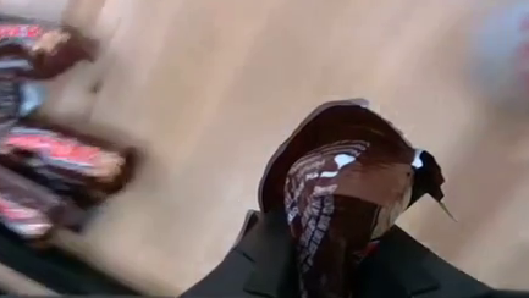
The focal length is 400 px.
Operator: In the wrist cam, what up/down offset separates the end effector's pointing axis from the dark brown wrapped bar at <342, 204>?
Robot: 2.1 centimeters up.
Operator: How far does the camera sit from the dark brown wrapped bar at <342, 204>?
Robot: 7.4 centimeters.
